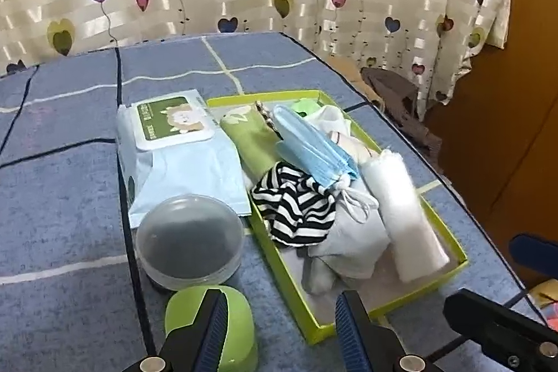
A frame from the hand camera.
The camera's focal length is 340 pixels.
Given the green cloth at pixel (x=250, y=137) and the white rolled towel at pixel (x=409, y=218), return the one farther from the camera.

It's the green cloth.

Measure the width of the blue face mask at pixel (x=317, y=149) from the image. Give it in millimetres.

Around 33 millimetres, I'd say.

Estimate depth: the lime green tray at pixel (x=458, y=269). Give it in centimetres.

The camera is 25 centimetres from the lime green tray at pixel (x=458, y=269).

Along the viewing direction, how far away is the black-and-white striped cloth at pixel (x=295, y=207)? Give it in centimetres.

Estimated at 24 centimetres.

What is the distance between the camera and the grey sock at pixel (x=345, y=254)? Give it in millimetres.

It's 240 millimetres away.

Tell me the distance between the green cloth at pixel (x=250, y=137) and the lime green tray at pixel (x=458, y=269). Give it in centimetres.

Around 23 centimetres, point to point.

